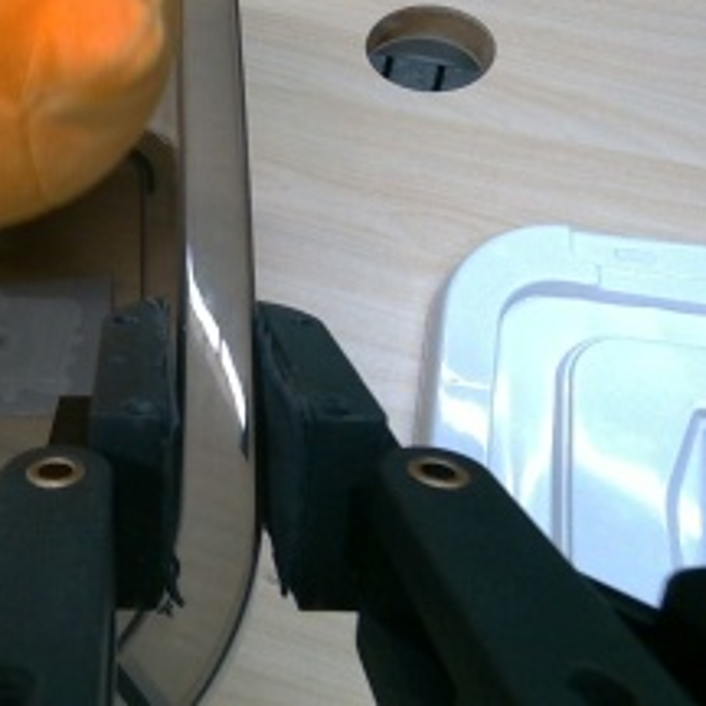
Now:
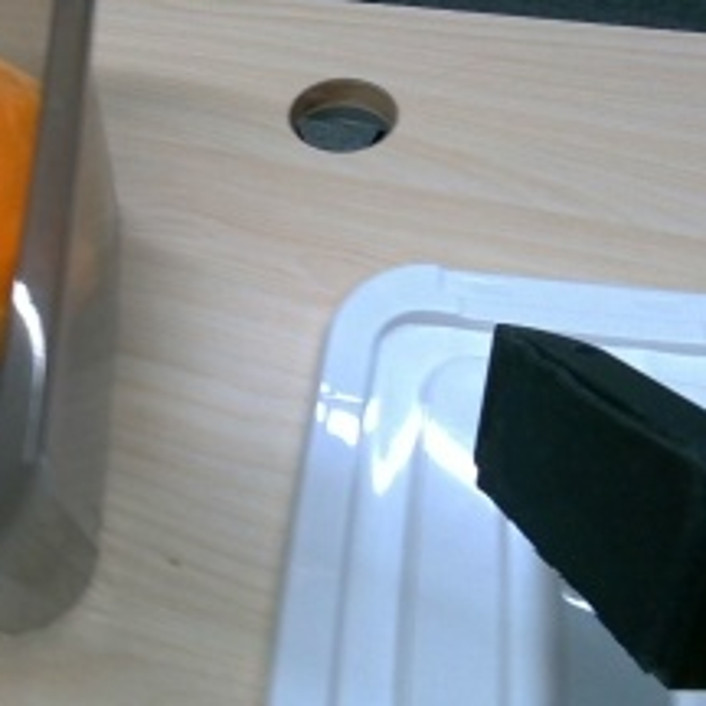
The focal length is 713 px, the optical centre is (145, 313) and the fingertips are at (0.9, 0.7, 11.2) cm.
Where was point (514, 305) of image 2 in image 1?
[660, 275]
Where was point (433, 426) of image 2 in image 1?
[575, 421]
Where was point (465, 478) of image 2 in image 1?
[625, 489]
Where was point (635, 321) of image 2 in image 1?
out of view
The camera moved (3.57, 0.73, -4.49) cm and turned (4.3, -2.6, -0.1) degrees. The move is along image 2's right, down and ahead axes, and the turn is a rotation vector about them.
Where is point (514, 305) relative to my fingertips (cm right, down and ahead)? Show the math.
In image 1: (660, 275)
Lens distortion: small
Without the rotation = (660, 275) rotated by (-4.3, 2.6, 0.1) degrees = (710, 329)
Parallax in x = 710 − 514 = 196 px
Pixels from centre = 710 − 145 = 565 px
Depth = (focal length × move right − pixels from centre × move ahead) / parallax = (713 × 3.57 − 565 × (-4.49)) / 196 = (2545.41 − (-2536.85)) / 196 = 5082.26 / 196 = 25.9 cm
Right of the camera = (x − centre x) × depth / focal length = (514 − 145) × 25.9 / 713 = 13.4 cm
Down from the camera = (y − centre y) × depth / focal length = (305 − 313) × 25.9 / 713 = -0.3 cm
Offset = (right, down, depth) − fingertips = (13.4, -0.3, 25.9) − (0.9, 0.7, 11.2) = (12.5, -1.0, 14.7) cm
Between the fingers? no
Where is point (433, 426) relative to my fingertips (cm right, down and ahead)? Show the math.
In image 1: (575, 421)
Lens distortion: small
Without the rotation = (575, 421) rotated by (-4.3, 2.6, 0.1) degrees = (627, 481)
Parallax in x = 627 − 433 = 194 px
Pixels from centre = 627 − 145 = 482 px
Depth = (focal length × move right − pixels from centre × move ahead) / parallax = (713 × 3.57 − 482 × (-4.49)) / 194 = (2545.41 − (-2164.18)) / 194 = 4709.59 / 194 = 24.3 cm
Right of the camera = (x − centre x) × depth / focal length = (433 − 145) × 24.3 / 713 = 9.8 cm
Down from the camera = (y − centre y) × depth / focal length = (426 − 313) × 24.3 / 713 = 3.9 cm
Offset = (right, down, depth) − fingertips = (9.8, 3.9, 24.3) − (0.9, 0.7, 11.2) = (8.9, 3.2, 13.1) cm
Between the fingers? no
